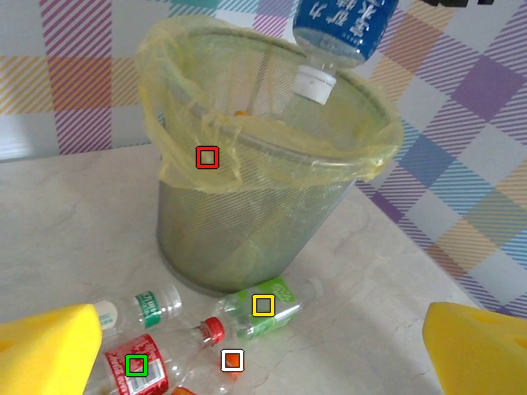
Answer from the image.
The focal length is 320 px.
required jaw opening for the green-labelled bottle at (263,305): 60 mm
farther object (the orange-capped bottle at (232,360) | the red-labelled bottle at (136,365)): The orange-capped bottle
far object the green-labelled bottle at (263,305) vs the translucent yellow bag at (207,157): The green-labelled bottle
